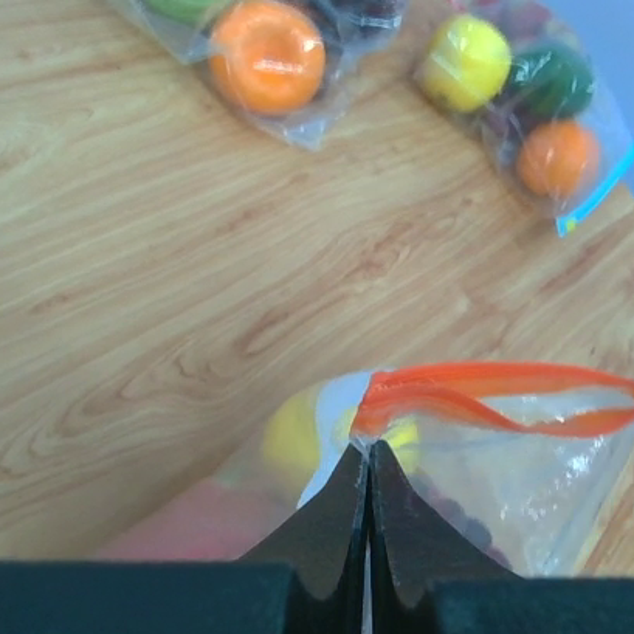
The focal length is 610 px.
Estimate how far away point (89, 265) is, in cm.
37.0
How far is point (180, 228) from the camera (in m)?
0.411
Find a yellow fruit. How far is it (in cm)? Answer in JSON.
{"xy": [464, 70], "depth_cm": 53.0}
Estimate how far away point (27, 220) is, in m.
0.362
